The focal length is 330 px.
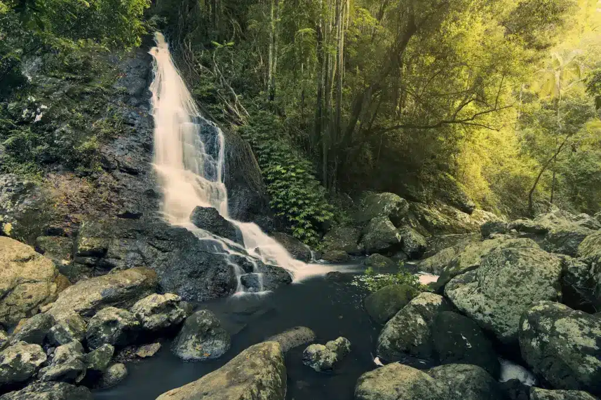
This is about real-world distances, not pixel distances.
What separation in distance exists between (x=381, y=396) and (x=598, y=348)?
2346mm

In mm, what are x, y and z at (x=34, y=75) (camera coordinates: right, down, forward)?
(-8562, -3993, 10688)

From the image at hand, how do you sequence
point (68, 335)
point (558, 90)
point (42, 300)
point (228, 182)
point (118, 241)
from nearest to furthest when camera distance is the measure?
1. point (68, 335)
2. point (42, 300)
3. point (118, 241)
4. point (228, 182)
5. point (558, 90)

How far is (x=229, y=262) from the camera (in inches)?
315

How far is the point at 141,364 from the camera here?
4824 mm

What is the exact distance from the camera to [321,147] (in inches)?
534

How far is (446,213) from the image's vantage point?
16109mm

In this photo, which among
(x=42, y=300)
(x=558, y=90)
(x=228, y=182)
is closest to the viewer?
(x=42, y=300)

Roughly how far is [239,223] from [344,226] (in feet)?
12.9

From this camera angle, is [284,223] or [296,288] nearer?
[296,288]

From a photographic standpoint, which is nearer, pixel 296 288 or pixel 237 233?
pixel 296 288

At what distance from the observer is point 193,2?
1823 cm

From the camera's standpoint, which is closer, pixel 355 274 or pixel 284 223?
pixel 355 274

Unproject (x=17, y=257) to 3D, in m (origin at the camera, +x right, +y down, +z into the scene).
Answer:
(-5.22, 1.07, 6.13)

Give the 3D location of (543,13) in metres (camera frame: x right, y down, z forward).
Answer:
(7.38, -5.67, 10.10)

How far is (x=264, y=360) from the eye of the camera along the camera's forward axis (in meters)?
4.19

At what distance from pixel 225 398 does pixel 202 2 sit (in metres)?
19.1

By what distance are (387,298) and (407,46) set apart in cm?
981

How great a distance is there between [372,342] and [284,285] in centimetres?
305

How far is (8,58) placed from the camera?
923 cm

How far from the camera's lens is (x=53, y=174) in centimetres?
887

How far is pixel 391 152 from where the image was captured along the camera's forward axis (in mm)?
16438

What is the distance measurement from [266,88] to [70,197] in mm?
9534
